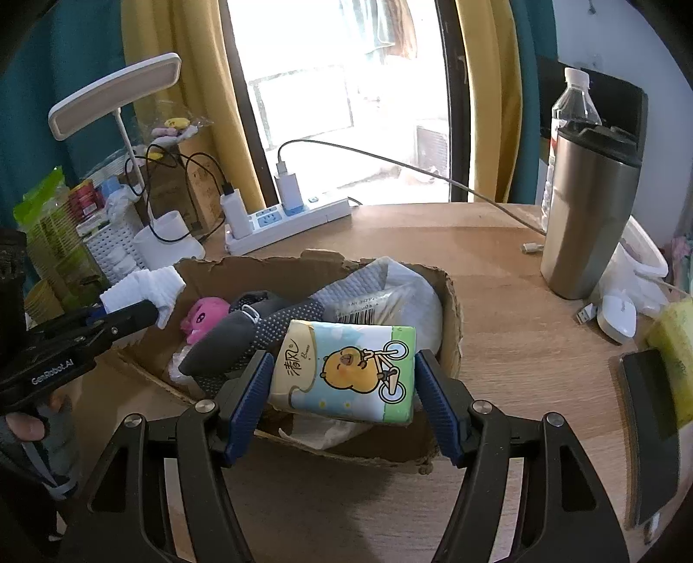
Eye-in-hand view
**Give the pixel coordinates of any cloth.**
(152, 288)

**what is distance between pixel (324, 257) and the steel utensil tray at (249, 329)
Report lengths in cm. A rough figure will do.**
No steel utensil tray in view

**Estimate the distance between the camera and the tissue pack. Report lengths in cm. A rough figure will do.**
11

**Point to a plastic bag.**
(390, 295)

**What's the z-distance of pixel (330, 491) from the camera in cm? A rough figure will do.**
13

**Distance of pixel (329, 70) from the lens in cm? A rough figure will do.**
134

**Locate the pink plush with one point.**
(204, 314)

